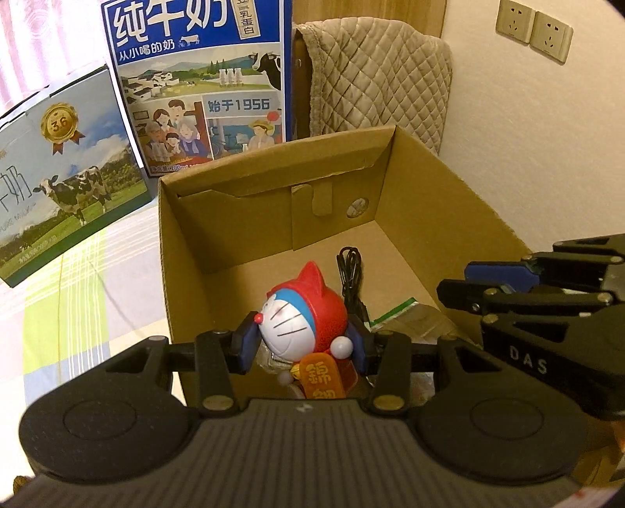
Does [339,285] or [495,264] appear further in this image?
[339,285]

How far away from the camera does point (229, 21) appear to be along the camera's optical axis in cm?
22.5

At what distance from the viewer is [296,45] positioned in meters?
0.345

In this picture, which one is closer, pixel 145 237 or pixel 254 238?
pixel 254 238

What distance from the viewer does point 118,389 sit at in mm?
56

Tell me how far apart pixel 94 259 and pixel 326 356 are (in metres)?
0.327

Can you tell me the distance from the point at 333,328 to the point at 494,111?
2.118 feet

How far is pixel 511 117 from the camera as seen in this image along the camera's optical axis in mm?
462

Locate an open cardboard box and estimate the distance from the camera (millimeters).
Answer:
(449, 219), 218 millimeters

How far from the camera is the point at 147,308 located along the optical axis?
0.262 m

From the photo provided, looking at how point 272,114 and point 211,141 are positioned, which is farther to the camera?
point 211,141

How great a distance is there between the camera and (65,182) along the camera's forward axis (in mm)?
250

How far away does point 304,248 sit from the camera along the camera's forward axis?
31.1cm

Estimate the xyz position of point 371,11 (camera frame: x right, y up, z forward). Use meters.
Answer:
(0.123, 0.436, 0.391)

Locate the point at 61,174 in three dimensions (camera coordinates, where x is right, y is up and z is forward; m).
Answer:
(-0.280, 0.086, 0.240)

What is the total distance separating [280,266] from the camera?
0.973 ft

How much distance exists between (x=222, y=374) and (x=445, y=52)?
70.5 cm

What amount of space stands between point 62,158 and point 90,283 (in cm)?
15.1
